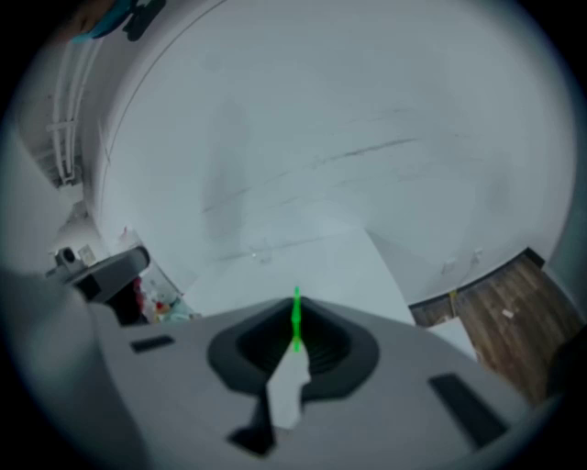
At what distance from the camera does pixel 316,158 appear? From where the picture was taken, pixel 316,158 is about 45.5 centimeters away.
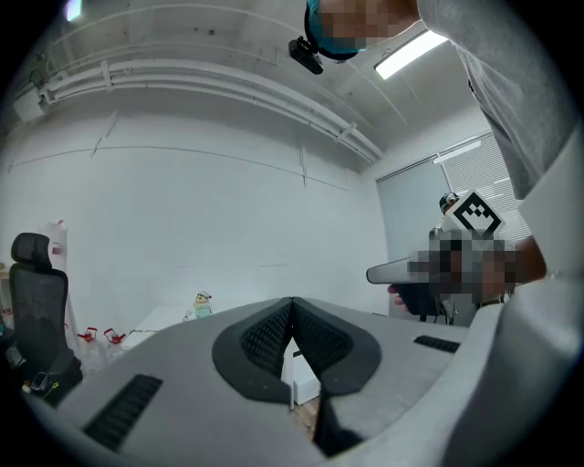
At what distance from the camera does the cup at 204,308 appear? From where the picture was taken, the cup at 204,308 is about 53.0 centimeters away.
